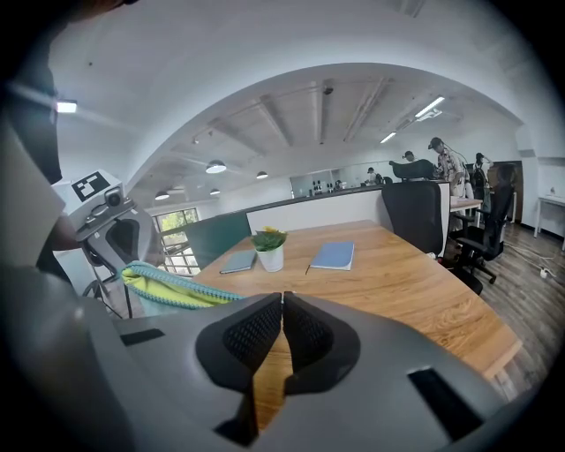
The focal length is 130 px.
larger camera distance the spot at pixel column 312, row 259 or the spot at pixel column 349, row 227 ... The spot at pixel column 349, row 227
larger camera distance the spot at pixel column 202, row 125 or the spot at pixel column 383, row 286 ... The spot at pixel column 202, row 125
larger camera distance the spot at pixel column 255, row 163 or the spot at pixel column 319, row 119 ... The spot at pixel column 255, row 163
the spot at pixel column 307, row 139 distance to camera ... 4.52 m
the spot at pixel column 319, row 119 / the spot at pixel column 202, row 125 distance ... 3.71 m
